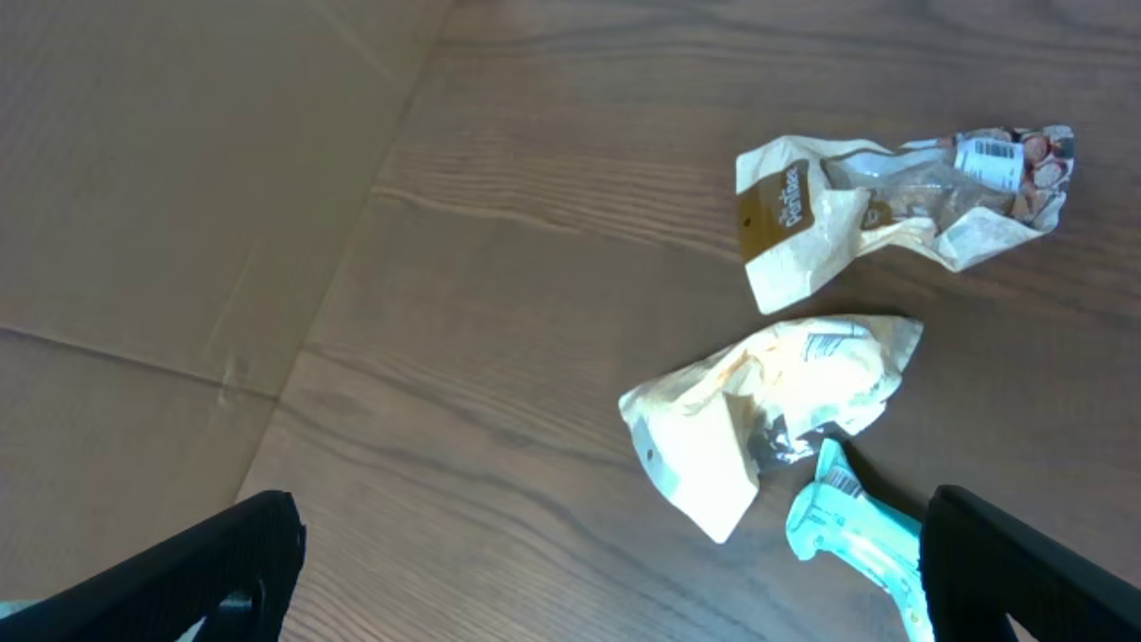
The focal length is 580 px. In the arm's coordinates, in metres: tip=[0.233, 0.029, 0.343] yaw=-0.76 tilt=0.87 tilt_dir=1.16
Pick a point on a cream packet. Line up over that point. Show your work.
Cream packet: pixel (952, 197)
Where the gripper would land: (761, 528)
Offset right in the image ≈ 0.145 m
Offset up in the image ≈ 0.206 m
Image right, in the arm's axes = (cos(yaw), sin(yaw)) = (cos(-0.76), sin(-0.76)) = (0.725, -0.689)
Image up, in the arm's axes = (-sin(yaw), cos(yaw)) = (0.689, 0.725)
Move = offset right × image right + offset up × image up = 0.145 × (0.725, -0.689) + 0.206 × (0.689, 0.725) = (0.247, 0.049) m
Target = tip + move = (0.233, 0.029) + (0.247, 0.049) = (0.480, 0.078) m
Distance to move = √(0.247² + 0.049²) = 0.252 m
Lined up to begin with (within 0.02 m)? 0.252 ≥ 0.02, so no
